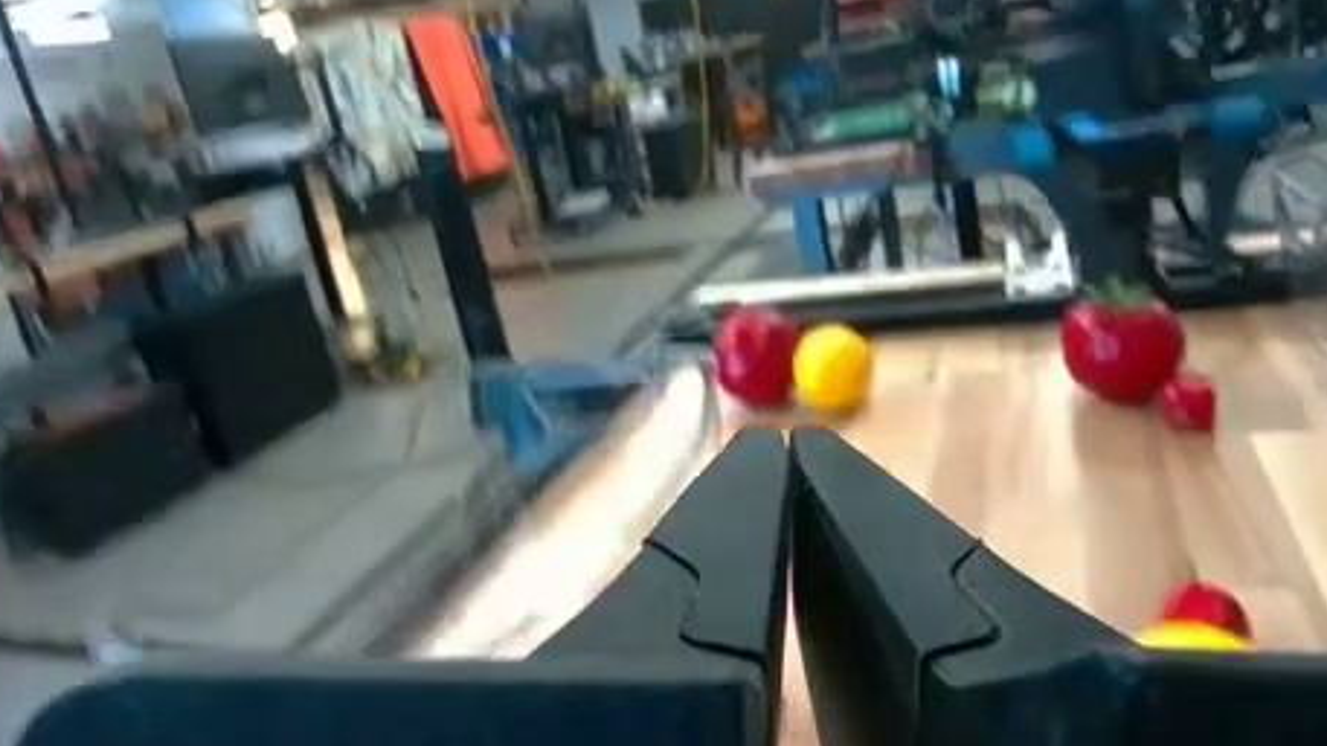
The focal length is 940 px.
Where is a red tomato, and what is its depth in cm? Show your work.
Position in the image: (1122, 341)
Endpoints: (1122, 306), (1122, 402)
Size in pixels = 402 - 306 = 96 px
True size ≈ 5.6 cm
Distance from the camera = focal length × true size / size in pixels = 940 × 5.6 / 96 = 54.8 cm
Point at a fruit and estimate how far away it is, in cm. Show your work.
Position in the image: (831, 349)
Endpoints: (831, 326), (831, 410)
Size in pixels = 410 - 326 = 84 px
True size ≈ 5.8 cm
Distance from the camera = focal length × true size / size in pixels = 940 × 5.8 / 84 = 64.9 cm
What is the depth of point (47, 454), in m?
2.801
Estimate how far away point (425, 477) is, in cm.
293.4
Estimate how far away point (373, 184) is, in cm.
426.0
